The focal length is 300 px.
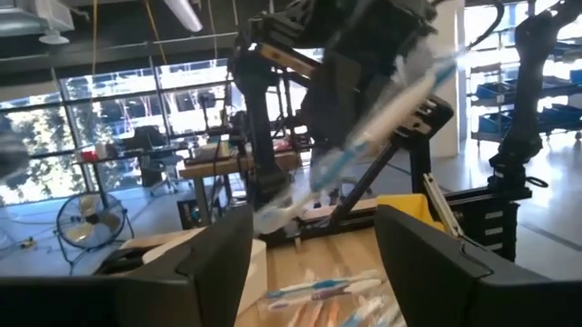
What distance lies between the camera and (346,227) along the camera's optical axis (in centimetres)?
67.8

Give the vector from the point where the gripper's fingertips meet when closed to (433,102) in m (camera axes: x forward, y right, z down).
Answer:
(0.143, 0.111, -0.074)

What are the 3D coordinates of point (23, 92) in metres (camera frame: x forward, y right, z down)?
(4.027, -3.729, -1.025)

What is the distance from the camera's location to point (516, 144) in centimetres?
69.0

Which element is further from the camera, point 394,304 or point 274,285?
point 274,285

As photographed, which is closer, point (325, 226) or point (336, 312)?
point (336, 312)

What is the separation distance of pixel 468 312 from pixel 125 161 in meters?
4.668

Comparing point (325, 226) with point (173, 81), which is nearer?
point (325, 226)

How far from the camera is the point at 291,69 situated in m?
0.262

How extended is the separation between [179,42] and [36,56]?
194.3cm

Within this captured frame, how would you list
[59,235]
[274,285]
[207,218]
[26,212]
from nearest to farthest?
[274,285] → [207,218] → [59,235] → [26,212]

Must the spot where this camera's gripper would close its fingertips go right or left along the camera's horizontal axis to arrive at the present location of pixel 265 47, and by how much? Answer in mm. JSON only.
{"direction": "left", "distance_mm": 32}

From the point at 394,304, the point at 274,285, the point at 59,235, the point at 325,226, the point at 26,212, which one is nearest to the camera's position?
the point at 394,304

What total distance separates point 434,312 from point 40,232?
15.135 feet

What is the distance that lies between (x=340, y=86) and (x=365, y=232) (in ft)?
1.641

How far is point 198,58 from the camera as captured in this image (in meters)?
4.151

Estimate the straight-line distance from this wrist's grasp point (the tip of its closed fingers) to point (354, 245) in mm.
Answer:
534

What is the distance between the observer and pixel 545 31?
0.610m

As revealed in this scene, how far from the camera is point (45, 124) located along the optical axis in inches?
160.96

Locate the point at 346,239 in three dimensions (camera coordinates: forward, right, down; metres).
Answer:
(0.642, 0.118, 0.160)

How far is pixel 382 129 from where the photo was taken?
6.93 inches

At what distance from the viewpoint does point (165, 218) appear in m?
3.427

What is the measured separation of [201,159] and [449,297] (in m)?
2.096

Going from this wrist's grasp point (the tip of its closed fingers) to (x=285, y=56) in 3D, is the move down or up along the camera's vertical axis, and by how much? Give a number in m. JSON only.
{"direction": "up", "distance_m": 0.110}

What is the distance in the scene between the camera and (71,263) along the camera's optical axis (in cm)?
271.3

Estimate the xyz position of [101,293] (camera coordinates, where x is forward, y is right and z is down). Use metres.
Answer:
(0.034, -0.022, 0.015)

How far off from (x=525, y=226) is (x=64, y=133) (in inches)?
214.82
